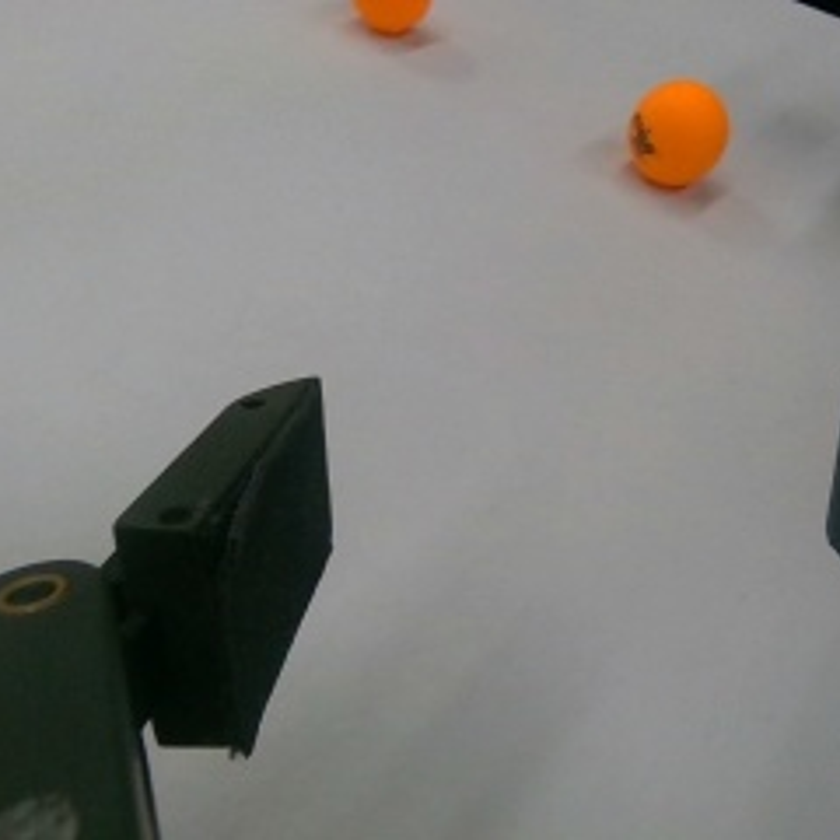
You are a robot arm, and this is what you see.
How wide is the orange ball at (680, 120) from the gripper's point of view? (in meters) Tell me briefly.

The physical width of the orange ball at (680, 120) comes out to 0.037 meters.

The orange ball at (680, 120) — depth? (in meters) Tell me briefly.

Along the camera's viewing axis, the orange ball at (680, 120) is 0.291 meters out.

